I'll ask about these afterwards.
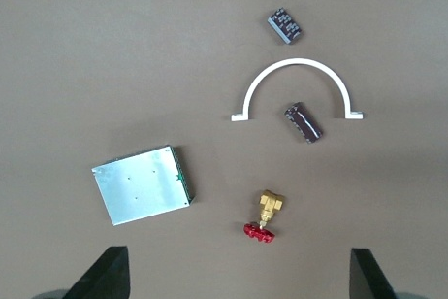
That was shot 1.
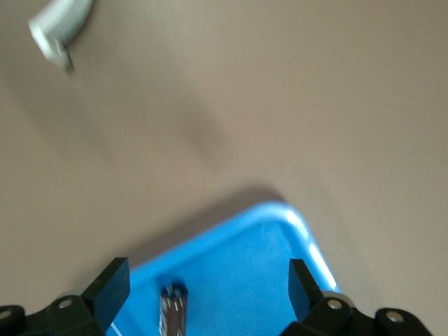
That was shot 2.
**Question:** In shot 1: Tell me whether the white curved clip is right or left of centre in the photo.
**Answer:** right

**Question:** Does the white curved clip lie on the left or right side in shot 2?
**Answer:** left

